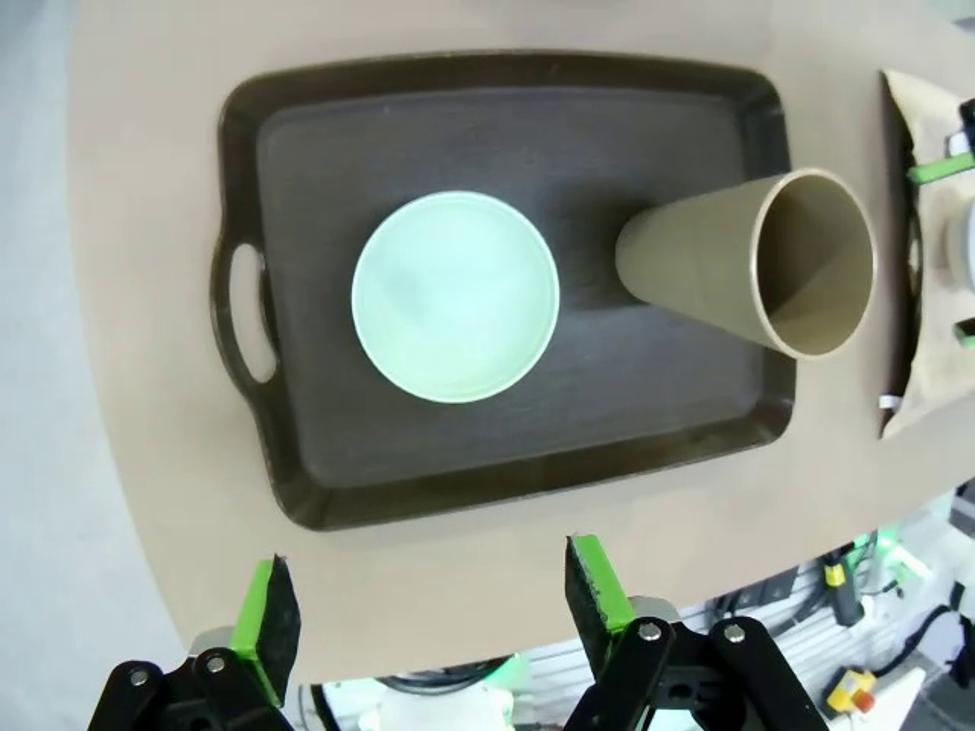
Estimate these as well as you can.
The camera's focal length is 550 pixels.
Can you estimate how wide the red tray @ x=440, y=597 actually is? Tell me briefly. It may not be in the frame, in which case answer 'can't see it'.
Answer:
can't see it
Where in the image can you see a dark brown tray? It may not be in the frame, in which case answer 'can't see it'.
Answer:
x=459, y=107
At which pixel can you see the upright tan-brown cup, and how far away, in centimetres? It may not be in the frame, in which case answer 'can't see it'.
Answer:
x=747, y=267, 20.5 centimetres
